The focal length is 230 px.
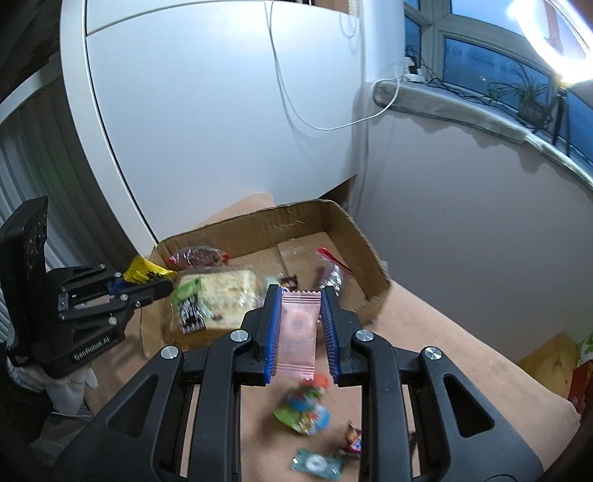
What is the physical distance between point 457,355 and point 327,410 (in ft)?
0.523

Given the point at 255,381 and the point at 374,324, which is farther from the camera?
the point at 374,324

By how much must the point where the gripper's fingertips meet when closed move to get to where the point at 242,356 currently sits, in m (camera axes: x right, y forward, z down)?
(-0.020, -0.060, 0.005)

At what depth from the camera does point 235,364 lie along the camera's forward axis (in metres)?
0.064

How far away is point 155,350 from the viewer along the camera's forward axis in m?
0.181

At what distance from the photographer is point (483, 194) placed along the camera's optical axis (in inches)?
17.02

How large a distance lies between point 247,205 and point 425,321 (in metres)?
0.364

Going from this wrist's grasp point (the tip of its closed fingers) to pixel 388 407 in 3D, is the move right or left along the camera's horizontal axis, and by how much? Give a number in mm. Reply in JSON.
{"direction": "right", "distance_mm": 22}

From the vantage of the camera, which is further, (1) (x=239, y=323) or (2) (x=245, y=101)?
(2) (x=245, y=101)

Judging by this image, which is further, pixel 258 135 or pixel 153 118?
pixel 258 135

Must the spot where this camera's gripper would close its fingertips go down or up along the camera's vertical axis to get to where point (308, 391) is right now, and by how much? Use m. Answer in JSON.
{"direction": "down", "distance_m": 0.107}

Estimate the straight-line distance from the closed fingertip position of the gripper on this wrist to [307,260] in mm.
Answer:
177

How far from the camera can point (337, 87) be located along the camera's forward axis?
478 millimetres

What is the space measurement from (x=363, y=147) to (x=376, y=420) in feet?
2.336

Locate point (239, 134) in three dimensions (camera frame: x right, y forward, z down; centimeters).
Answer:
(-10.6, 38.1, -18.4)

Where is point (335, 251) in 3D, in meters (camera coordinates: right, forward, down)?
(0.052, 0.316, 0.022)

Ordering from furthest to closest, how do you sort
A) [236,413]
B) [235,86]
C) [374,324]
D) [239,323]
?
[235,86] > [374,324] > [239,323] > [236,413]

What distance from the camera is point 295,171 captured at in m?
0.533

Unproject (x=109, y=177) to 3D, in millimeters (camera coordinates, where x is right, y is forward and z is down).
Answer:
(-275, 243, -84)

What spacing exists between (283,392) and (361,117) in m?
0.669

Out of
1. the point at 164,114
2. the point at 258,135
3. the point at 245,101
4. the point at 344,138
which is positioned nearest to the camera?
the point at 164,114

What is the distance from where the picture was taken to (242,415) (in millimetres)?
171

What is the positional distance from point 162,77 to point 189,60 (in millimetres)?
50

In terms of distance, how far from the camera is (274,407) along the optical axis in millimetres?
179

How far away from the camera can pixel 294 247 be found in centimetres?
32.4

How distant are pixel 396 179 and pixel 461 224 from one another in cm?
23.9

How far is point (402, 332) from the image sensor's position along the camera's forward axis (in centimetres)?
22.6
